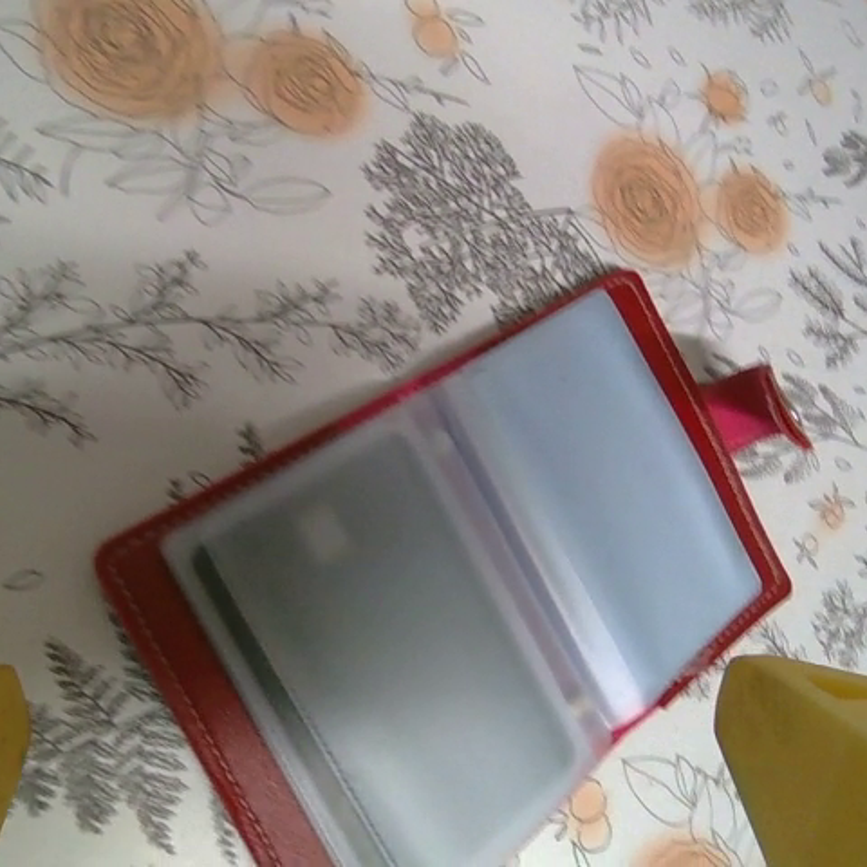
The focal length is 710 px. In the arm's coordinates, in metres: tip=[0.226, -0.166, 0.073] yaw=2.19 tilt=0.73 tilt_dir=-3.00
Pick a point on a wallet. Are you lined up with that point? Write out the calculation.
Wallet: at (194, 671)
Going straight down, the gripper lands at: (276, 651)
Error right in the picture ~ -0.015 m
Error up in the picture ~ -0.004 m
Picture right, in the arm's axes = (cos(yaw), sin(yaw)) = (cos(2.19), sin(2.19)) = (-0.580, 0.814)
Picture up, in the arm's axes = (-sin(yaw), cos(yaw)) = (-0.814, -0.580)
Move = error right * picture right + error up * picture up = -0.015 * (-0.580, 0.814) + (-0.004) * (-0.814, -0.580) = (0.012, -0.010) m
New position = tip + move = (0.226, -0.166) + (0.012, -0.010) = (0.238, -0.176) m
Distance to move = sqrt(0.012**2 + (-0.010)**2) = 0.016 m
Lined up (within 0.02 m)? 0.016 < 0.02, so yes
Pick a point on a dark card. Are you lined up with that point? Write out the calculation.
Dark card: at (372, 633)
Going straight down, the gripper lands at: (276, 651)
Error right in the picture ~ 0.021 m
Error up in the picture ~ 0.002 m
Picture right, in the arm's axes = (cos(yaw), sin(yaw)) = (cos(2.19), sin(2.19)) = (-0.580, 0.814)
Picture up, in the arm's axes = (-sin(yaw), cos(yaw)) = (-0.814, -0.580)
Move = error right * picture right + error up * picture up = 0.021 * (-0.580, 0.814) + 0.002 * (-0.814, -0.580) = (-0.014, 0.016) m
New position = tip + move = (0.226, -0.166) + (-0.014, 0.016) = (0.212, -0.150) m
Distance to move = sqrt((-0.014)**2 + 0.016**2) = 0.021 m
Lined up (within 0.02 m)? 0.021 >= 0.02, so no
